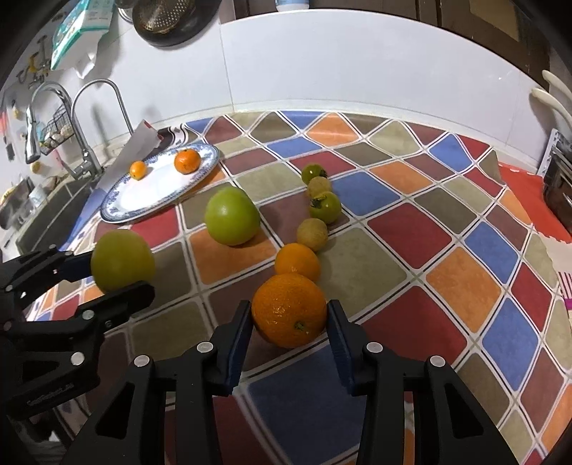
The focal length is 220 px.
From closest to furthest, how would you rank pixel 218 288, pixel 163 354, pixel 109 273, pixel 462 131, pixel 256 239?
pixel 109 273, pixel 163 354, pixel 218 288, pixel 256 239, pixel 462 131

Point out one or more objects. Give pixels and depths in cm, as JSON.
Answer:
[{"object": "orange", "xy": [289, 309], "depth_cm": 9.9}]

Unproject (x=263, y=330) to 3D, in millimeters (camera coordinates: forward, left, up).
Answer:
(103, 13, -42)

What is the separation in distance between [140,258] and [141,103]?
0.533 m

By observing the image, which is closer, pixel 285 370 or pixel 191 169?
pixel 285 370

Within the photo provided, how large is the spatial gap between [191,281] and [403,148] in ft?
1.165

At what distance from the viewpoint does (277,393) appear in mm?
110

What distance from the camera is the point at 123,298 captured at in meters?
0.096

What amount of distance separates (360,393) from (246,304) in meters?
0.072

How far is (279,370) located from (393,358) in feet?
0.255

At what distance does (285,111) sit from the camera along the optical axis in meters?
0.339

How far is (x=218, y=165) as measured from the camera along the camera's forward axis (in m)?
0.302

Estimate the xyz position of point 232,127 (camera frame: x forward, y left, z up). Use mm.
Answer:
(376, 111, 231)

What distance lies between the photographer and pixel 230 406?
10.5 cm

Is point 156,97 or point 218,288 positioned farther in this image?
point 156,97

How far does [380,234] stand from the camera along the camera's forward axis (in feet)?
0.615

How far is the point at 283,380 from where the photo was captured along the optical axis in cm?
11.6

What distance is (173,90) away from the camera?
348 mm
